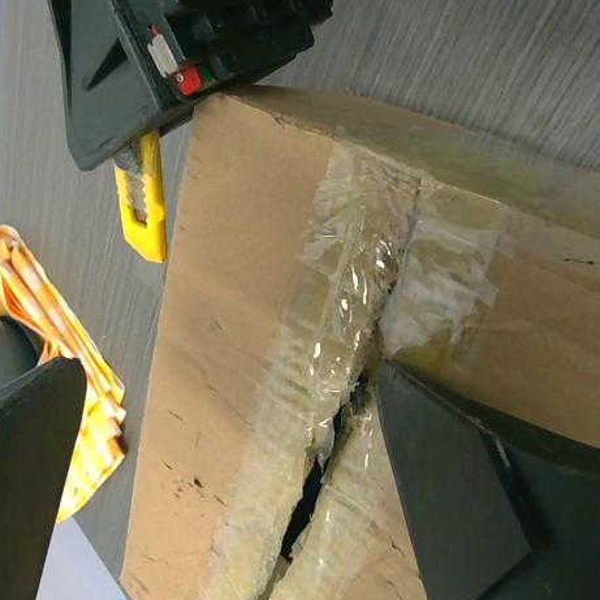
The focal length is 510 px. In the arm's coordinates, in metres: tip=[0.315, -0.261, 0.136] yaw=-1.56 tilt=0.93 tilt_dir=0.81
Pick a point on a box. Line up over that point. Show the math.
Box: pixel (354, 232)
Where the gripper would land: (276, 351)
Offset right in the picture ≈ 0.026 m
Offset up in the picture ≈ 0.041 m
Picture right, in the arm's axes = (cos(yaw), sin(yaw)) = (cos(-1.56), sin(-1.56)) = (0.011, -1.000)
Picture up, in the arm's axes = (-sin(yaw), cos(yaw)) = (1.000, 0.011)
Move = offset right × picture right + offset up × picture up = 0.026 × (0.011, -1.000) + 0.041 × (1.000, 0.011) = (0.041, -0.026) m
Goal = tip + move = (0.315, -0.261) + (0.041, -0.026) = (0.356, -0.287) m
Length of the move = √(0.041² + (-0.026)²) = 0.049 m
Lined up already (within 0.02 m)? 0.049 ≥ 0.02, so no
